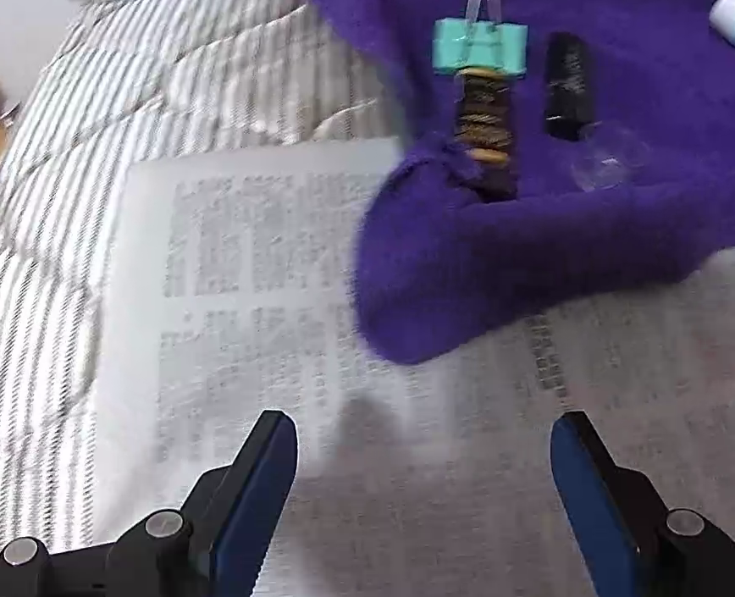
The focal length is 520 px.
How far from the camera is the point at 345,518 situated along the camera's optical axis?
14.0 centimetres

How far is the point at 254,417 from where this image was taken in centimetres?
15.6

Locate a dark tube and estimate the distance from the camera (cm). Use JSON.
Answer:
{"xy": [486, 123], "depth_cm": 20.0}

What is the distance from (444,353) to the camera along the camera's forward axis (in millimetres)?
166

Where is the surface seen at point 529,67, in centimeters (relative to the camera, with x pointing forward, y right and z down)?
(23.5, 8.0, -11.7)

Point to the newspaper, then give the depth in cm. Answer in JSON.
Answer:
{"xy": [262, 293], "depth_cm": 17.7}

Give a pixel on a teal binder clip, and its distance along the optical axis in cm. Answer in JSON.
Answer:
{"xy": [479, 45], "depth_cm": 22.4}

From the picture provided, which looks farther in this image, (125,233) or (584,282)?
(125,233)

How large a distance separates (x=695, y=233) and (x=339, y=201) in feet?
0.437

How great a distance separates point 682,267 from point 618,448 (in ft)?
0.232

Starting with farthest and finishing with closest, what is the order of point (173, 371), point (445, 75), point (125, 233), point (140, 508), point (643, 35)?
point (643, 35), point (445, 75), point (125, 233), point (173, 371), point (140, 508)

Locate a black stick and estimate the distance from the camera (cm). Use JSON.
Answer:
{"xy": [569, 81], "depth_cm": 21.3}

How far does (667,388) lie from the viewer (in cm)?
15.6

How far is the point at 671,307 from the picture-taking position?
173mm

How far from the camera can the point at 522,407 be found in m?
0.156

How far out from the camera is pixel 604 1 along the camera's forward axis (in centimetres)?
27.1

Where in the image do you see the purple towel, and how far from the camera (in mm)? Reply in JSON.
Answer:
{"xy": [670, 141], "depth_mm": 210}

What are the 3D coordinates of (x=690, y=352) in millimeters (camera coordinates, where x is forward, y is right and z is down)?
(163, 117, 21)

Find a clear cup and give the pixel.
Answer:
[610, 162]

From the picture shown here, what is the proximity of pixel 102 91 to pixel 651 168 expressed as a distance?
28.3 centimetres

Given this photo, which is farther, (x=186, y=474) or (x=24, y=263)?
(x=24, y=263)

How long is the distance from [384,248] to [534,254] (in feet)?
0.150

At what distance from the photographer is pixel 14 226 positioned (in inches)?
7.93
